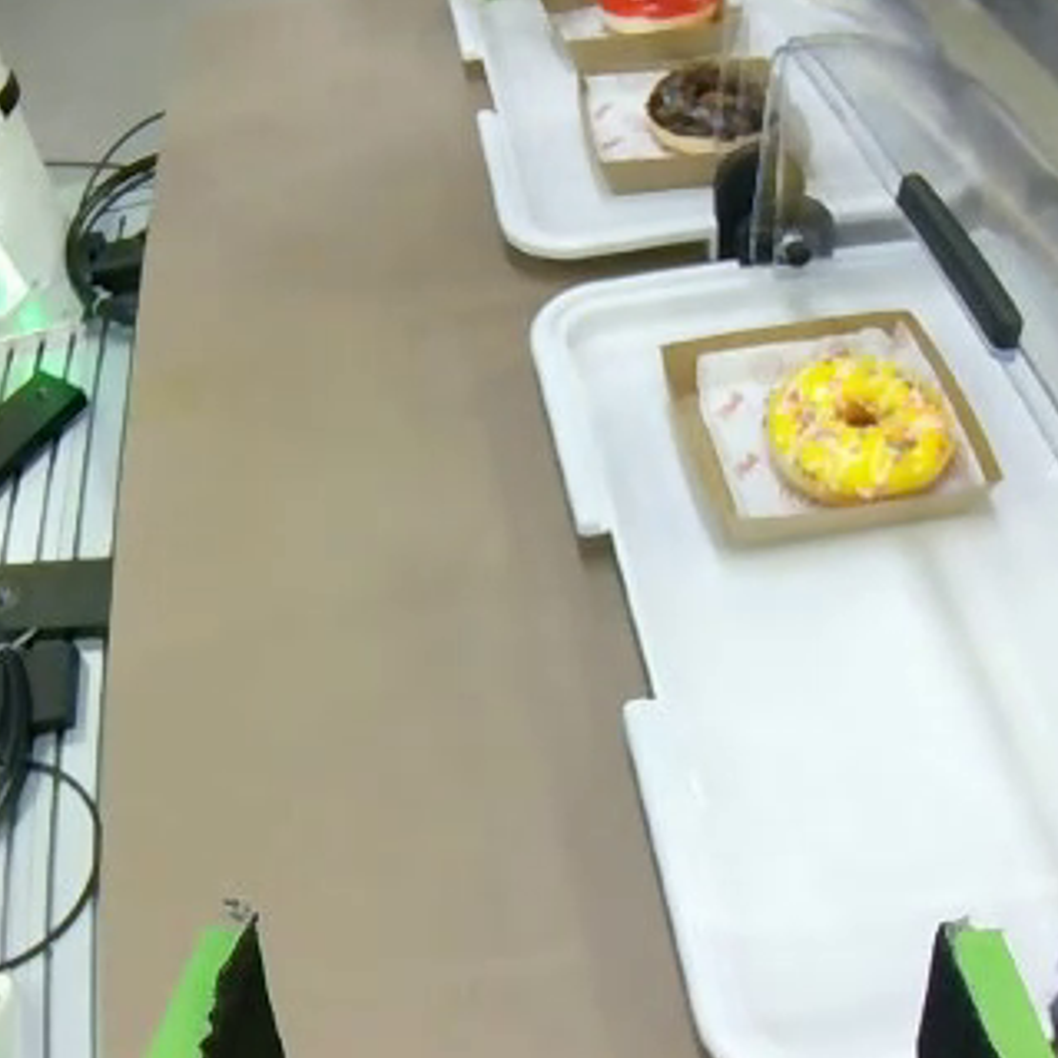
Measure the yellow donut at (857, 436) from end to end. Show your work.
True size ≈ 9.3 cm
Endpoints: (767, 429), (953, 429)
Size in the image = 953 - 767 = 186 px
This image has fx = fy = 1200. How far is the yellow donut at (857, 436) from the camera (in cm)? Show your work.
Depth = focal length · true size / size in the image = 1200 · 9.3 / 186 = 60.0 cm
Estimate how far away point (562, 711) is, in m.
0.537
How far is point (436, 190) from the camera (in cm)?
79.0
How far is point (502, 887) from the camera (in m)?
0.490
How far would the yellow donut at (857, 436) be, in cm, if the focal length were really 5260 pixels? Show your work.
Depth = focal length · true size / size in the image = 5260 · 9.3 / 186 = 263.0 cm
